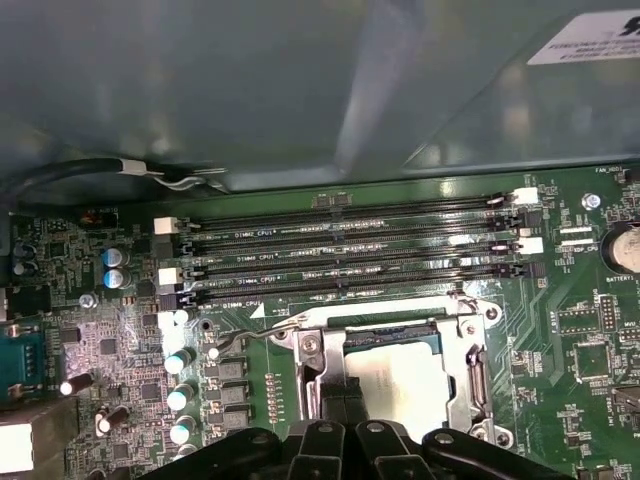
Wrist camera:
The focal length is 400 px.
Input: Estimate how far from the lens the green motherboard seen at 566,329 is. Answer in mm.
Output: 178
Input: what's the real distance the spot at pixel 462,400 to the cpu cover seen at 473,366
Answer in mm.
Output: 15
Input: What's the camera depth reading for the cpu cover seen at 473,366 in mm?
Output: 170
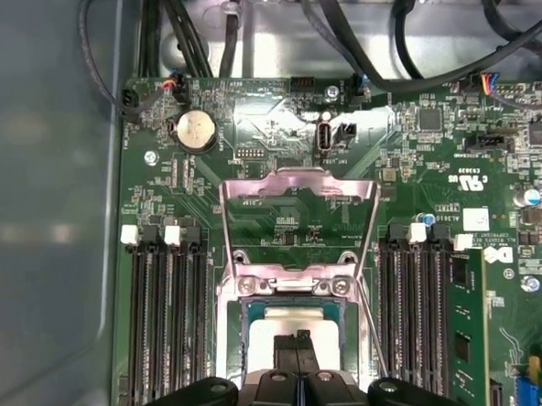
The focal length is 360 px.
Input: Estimate how far from the lens the spot at pixel 412,44 is. Answer in mm.
Output: 208
Input: what's the real distance the spot at pixel 100,148 to the spot at pixel 234,394
Answer in mm.
Output: 131
Input: What's the camera depth reading for the spot at pixel 234,394 in mm?
Output: 100
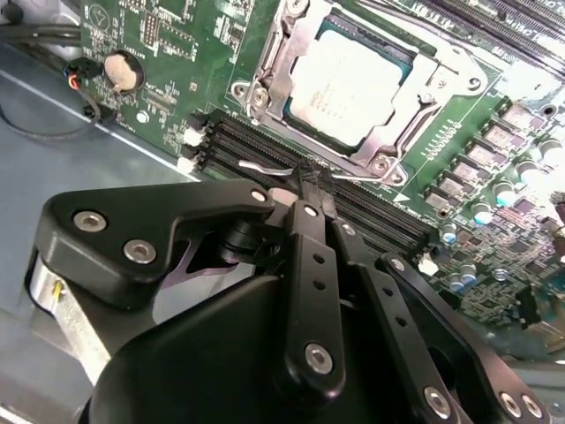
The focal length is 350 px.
Input: Estimate how far from the lens the coin battery seen at 123,73 is. Answer in mm.
Output: 192
Input: what's the real distance the spot at pixel 433,258 to the spot at pixel 297,260
Answer in mm.
Output: 126
Input: What's the camera depth reading for the cpu cover seen at 271,84 in mm?
Output: 169
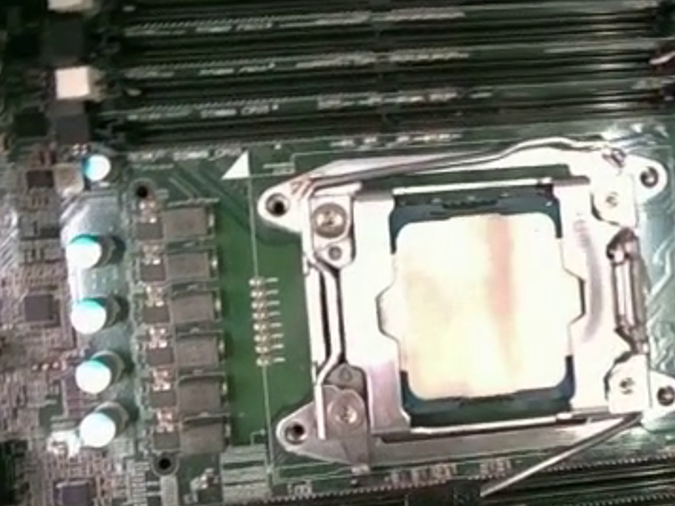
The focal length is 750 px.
Input: Estimate how far from the lens the chip seen at 481,308 is. Answer in mm.
Output: 178
Input: what's the real distance the socket seen at 333,337 to the silver cover seen at 613,287
Answer in mm.
Output: 70
Input: What's the camera depth reading for the silver cover seen at 613,287 in mm?
Output: 180
